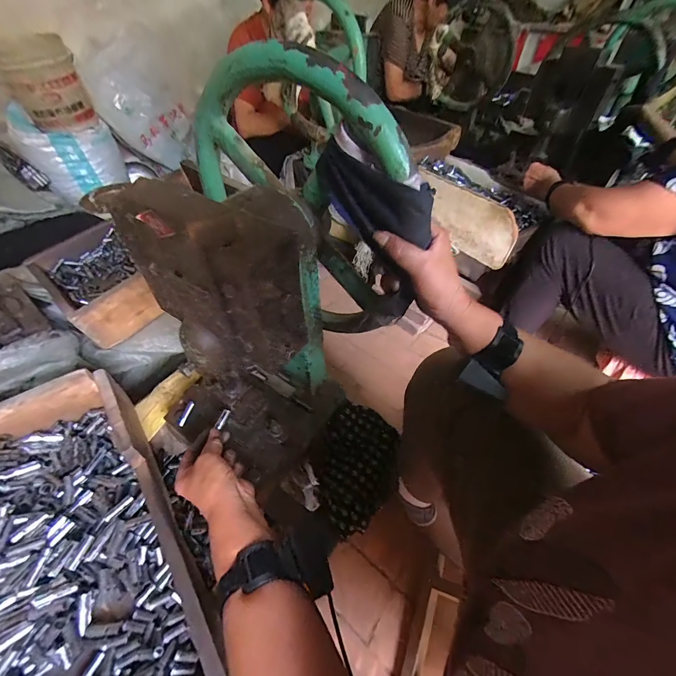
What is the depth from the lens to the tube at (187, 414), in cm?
52.5
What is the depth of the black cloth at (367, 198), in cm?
34.2
